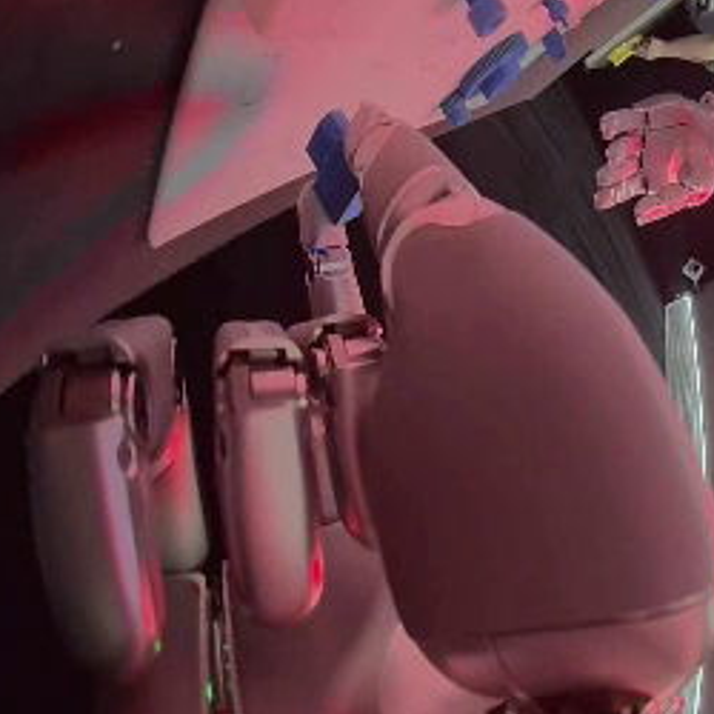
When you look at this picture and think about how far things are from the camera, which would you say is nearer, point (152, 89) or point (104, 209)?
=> Point (152, 89), I think.
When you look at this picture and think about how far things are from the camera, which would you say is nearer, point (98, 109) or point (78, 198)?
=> Point (98, 109), I think.
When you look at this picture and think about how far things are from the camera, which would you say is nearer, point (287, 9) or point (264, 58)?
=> Point (287, 9), I think.
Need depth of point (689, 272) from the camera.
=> The camera is 185.4 cm from point (689, 272).
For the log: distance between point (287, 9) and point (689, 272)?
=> Best guess: 282.1 cm.
